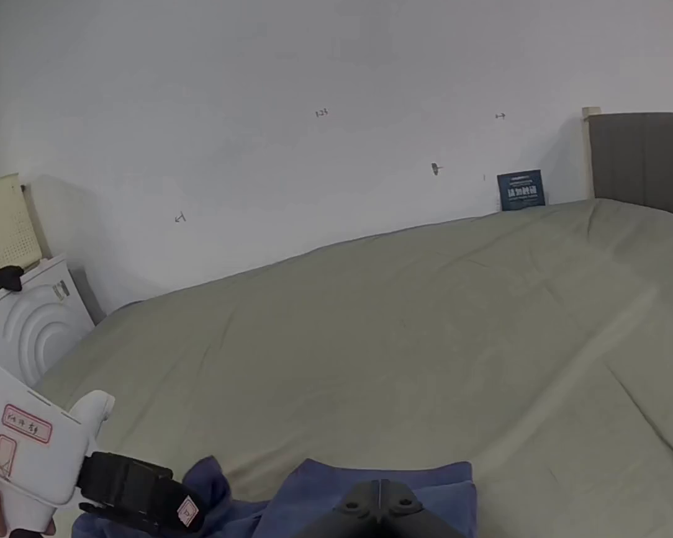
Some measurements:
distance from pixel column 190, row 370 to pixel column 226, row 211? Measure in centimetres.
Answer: 81.9
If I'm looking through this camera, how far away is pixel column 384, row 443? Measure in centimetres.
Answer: 32.9
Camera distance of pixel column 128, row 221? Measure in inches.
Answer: 53.6
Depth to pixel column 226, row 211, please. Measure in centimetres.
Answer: 131.2
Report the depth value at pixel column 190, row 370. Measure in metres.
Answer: 0.613
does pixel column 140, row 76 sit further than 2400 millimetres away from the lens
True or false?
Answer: false
